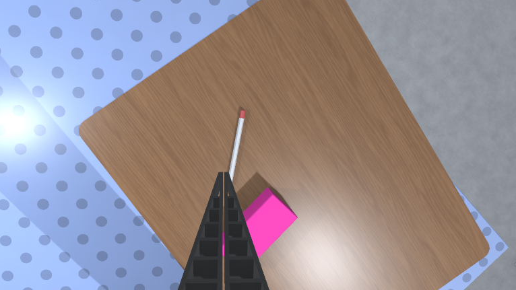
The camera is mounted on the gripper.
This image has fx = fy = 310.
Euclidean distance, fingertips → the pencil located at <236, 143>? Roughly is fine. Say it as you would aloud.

two hundred seventy-seven millimetres

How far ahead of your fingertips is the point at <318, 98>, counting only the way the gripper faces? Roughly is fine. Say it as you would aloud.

two hundred ninety-two millimetres

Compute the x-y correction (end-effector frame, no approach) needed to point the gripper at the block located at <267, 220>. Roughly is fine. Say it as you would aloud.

sixty millimetres to the right, one hundred eighty-nine millimetres down

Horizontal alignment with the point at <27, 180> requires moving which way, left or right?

left

